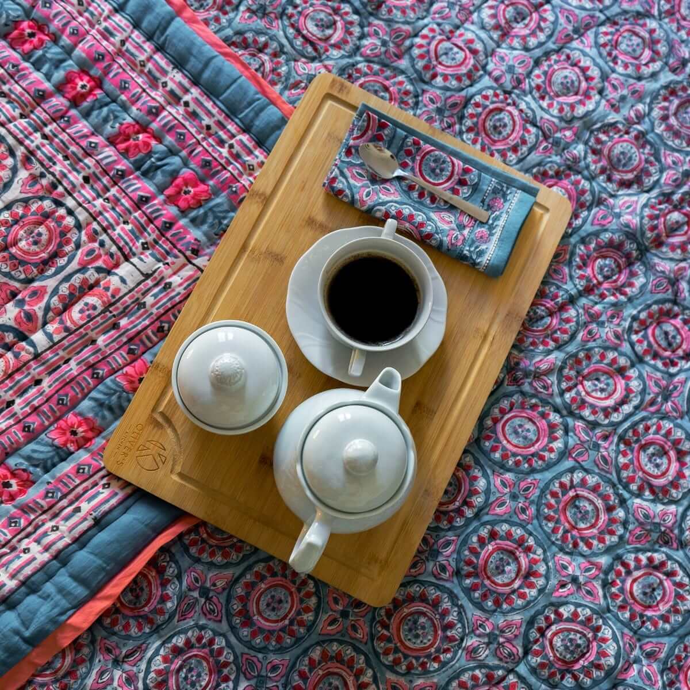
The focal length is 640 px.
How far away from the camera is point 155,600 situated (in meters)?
0.82

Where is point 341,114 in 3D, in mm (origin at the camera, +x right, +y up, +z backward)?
(-5, 297, -821)

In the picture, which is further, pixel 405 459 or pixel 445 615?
pixel 445 615

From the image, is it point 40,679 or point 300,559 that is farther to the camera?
point 40,679

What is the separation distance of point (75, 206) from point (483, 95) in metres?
0.61

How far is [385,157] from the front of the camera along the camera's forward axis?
796mm

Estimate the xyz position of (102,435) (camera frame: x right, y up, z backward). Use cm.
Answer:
(-32, -12, -85)

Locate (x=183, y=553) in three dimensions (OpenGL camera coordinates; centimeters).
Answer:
(-21, -27, -83)

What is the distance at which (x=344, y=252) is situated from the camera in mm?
719

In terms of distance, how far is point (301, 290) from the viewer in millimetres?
746

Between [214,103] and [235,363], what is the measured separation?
456 mm

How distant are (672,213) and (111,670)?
99 centimetres

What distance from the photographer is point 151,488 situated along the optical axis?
30.2 inches

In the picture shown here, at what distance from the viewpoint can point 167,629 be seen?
816 millimetres

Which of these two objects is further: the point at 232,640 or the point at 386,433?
the point at 232,640

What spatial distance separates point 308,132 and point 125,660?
28.0 inches

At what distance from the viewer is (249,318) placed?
775mm

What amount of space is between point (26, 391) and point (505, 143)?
76cm

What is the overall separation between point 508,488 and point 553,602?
6.2 inches

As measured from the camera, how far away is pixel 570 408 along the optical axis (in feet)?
2.91

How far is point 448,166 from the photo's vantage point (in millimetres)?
806
